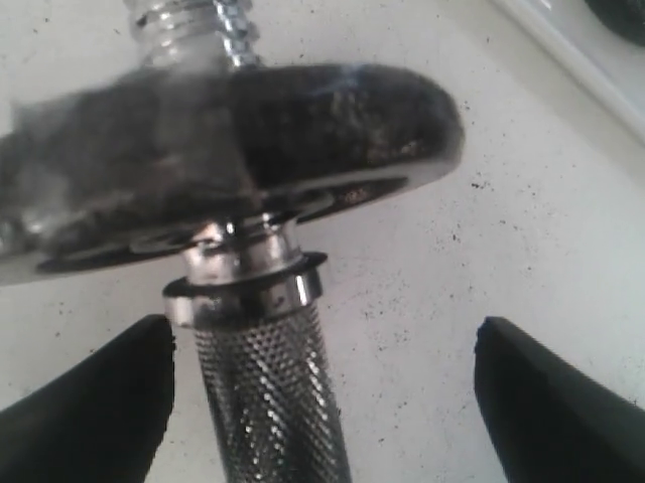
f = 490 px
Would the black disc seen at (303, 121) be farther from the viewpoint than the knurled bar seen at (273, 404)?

No.

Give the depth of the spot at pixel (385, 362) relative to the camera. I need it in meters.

0.164 m.

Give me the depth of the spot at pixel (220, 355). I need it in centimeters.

8.5 cm.

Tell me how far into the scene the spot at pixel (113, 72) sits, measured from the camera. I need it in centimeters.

14.0 cm.

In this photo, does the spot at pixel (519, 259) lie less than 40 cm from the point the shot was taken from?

Yes.

